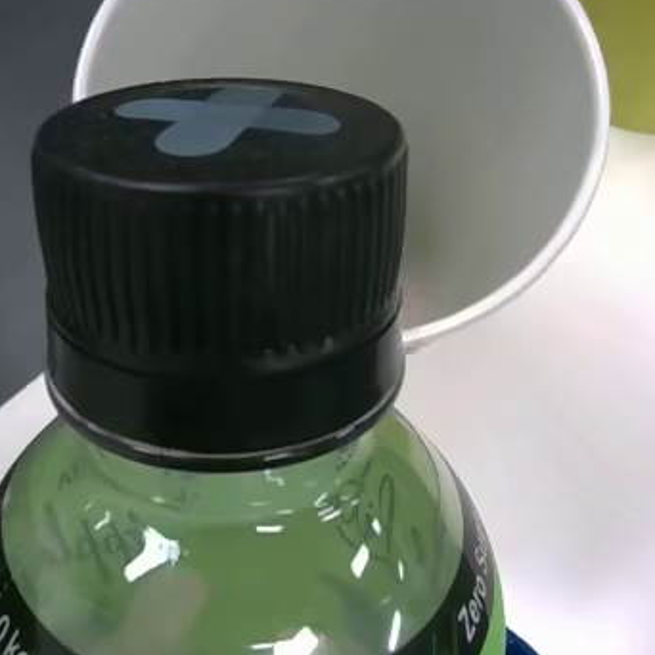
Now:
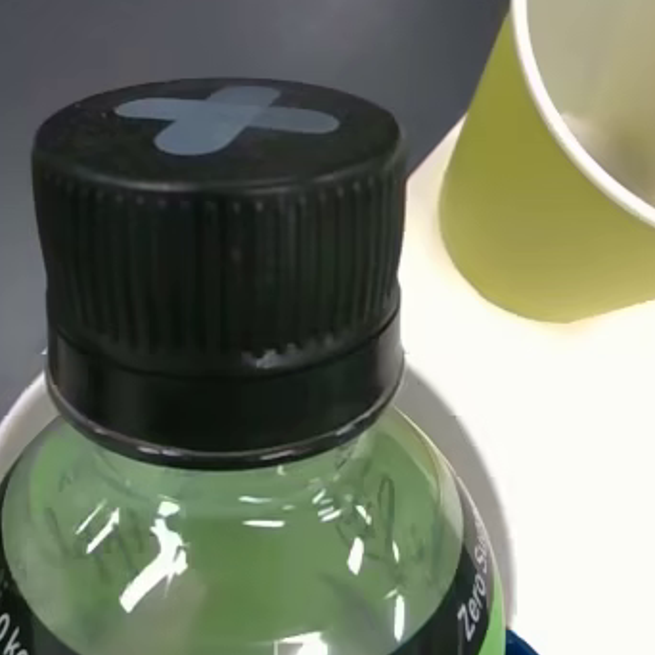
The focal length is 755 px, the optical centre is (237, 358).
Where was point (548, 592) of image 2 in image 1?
[610, 376]
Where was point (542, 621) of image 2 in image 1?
[601, 401]
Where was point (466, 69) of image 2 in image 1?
hidden
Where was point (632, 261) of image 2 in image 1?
out of view
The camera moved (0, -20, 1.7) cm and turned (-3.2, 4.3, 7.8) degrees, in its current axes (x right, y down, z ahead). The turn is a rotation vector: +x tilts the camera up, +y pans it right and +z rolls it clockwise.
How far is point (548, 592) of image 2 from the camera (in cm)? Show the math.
Match in image 1: (610, 376)
Lens distortion: small
Without the rotation = (610, 376) rotated by (3.2, -4.3, -7.8) degrees = (539, 289)
Disparity in y = 289 − 592 = -303 px
Pixels from centre = 289 − 358 = -69 px
Depth = (focal length × move down − pixels from centre × move ahead) / disparity = (755 × (-20) − (-69) × 1.7) / (-303) = (-15100 − (-117.3)) / (-303) = -14982.7 / (-303) = 49.4 cm
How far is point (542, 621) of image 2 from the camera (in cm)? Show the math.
Match in image 1: (601, 401)
Lens distortion: small
Without the rotation = (601, 401) rotated by (3.2, -4.3, -7.8) degrees = (533, 314)
Disparity in y = 314 − 621 = -307 px
Pixels from centre = 314 − 358 = -44 px
Depth = (focal length × move down − pixels from centre × move ahead) / disparity = (755 × (-20) − (-44) × 1.7) / (-307) = (-15100 − (-74.8)) / (-307) = -15025.2 / (-307) = 48.9 cm
